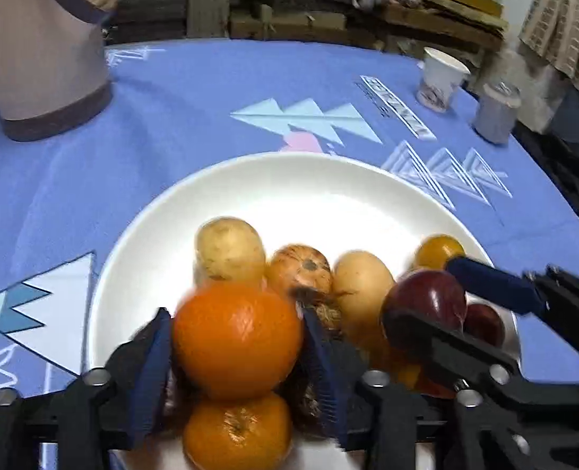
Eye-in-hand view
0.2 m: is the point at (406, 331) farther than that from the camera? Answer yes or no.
No
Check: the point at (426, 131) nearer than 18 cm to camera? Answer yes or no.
No
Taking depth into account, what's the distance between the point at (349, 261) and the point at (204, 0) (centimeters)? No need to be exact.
128
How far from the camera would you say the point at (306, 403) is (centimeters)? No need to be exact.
14
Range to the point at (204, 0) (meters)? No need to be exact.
0.99
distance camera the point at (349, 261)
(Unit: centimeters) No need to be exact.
17
